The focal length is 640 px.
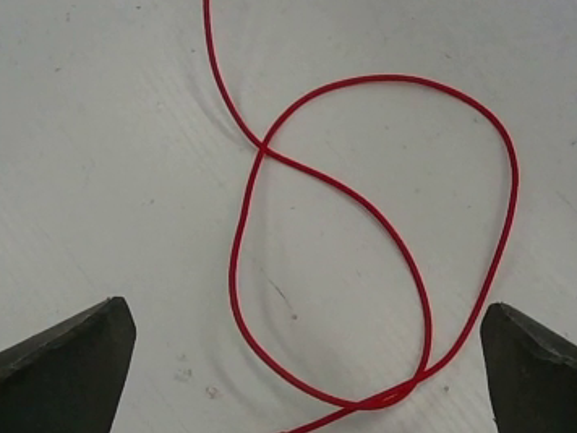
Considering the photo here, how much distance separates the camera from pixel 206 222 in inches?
11.96

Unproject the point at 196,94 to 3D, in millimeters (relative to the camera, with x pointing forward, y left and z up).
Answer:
(331, 46, 62)

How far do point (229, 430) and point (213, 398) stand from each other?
0.02 m

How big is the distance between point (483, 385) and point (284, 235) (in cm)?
11.1

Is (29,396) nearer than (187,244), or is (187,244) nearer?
(29,396)

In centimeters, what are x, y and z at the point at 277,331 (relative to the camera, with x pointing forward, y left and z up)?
(28.0, 0.4, -5.1)

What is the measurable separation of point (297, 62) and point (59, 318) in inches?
6.73

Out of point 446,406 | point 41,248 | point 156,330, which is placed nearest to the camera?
point 446,406

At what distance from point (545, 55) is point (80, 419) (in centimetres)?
28.8

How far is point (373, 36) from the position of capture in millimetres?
334

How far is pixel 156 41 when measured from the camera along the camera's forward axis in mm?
346

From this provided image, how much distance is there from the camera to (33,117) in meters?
0.34

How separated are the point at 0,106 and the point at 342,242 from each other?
0.19m

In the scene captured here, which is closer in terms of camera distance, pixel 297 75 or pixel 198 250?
pixel 198 250

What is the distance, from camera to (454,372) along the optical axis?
0.27 meters

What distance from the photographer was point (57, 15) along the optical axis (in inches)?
14.14

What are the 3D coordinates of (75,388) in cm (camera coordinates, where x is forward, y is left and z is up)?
(11.9, 3.9, -3.2)

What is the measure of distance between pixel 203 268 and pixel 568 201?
0.566 feet

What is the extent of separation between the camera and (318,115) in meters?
0.32

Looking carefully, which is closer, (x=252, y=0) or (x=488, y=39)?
(x=488, y=39)

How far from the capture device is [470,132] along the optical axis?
1.009 ft

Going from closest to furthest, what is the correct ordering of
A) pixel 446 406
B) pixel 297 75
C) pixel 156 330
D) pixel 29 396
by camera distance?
pixel 29 396, pixel 446 406, pixel 156 330, pixel 297 75

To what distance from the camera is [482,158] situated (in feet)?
0.99
